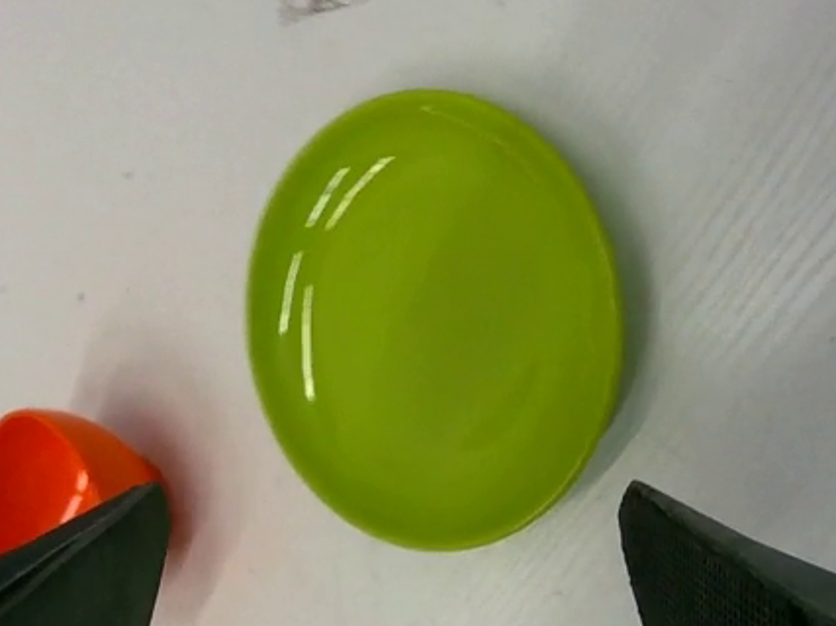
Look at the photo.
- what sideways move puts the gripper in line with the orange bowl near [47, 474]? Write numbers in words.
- one hundred sixty-eight millimetres left
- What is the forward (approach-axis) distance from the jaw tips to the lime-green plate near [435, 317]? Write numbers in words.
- one hundred millimetres
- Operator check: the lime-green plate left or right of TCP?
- right
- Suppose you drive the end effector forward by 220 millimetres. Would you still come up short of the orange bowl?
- nope
